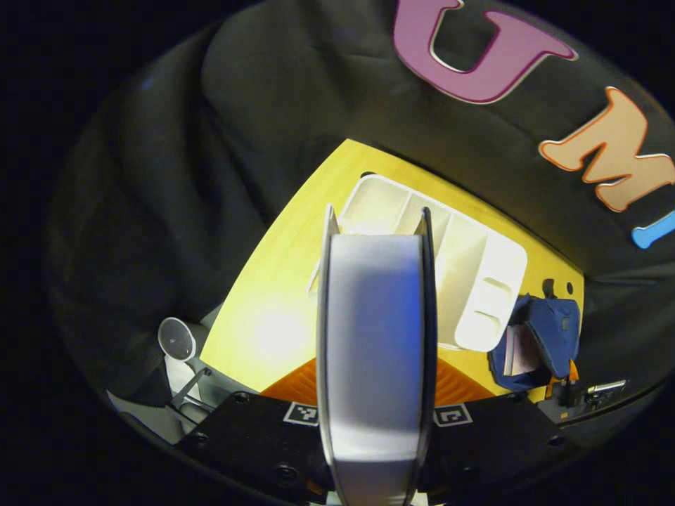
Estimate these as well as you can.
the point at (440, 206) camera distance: 33.4 centimetres
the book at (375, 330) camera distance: 7.3 centimetres
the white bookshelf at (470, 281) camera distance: 33.7 centimetres
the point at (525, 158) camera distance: 29.7 centimetres
